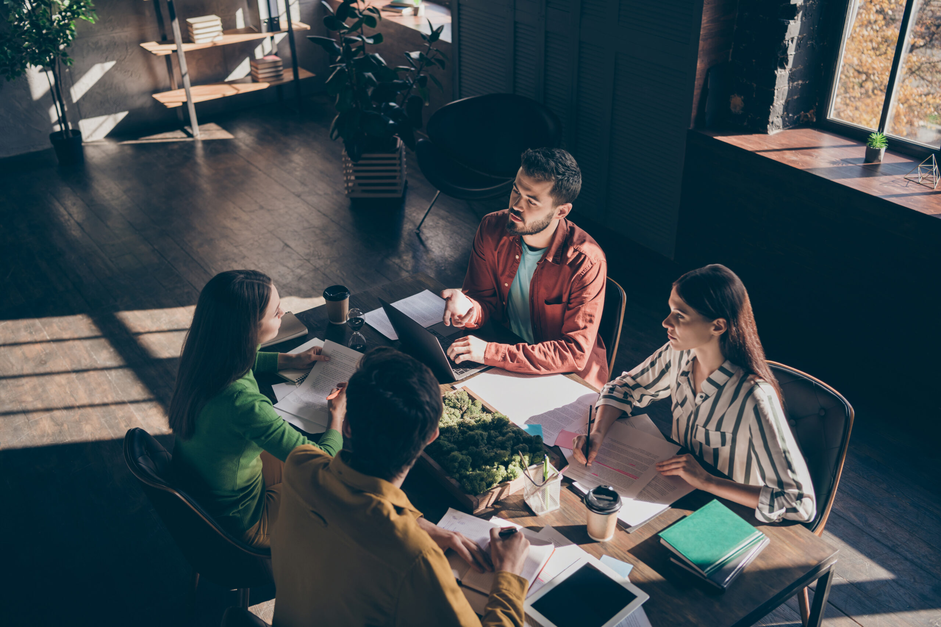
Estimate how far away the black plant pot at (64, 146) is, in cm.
610.2
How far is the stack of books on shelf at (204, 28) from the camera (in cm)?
645.7
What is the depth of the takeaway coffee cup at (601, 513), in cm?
176.8
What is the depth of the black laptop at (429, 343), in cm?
232.6
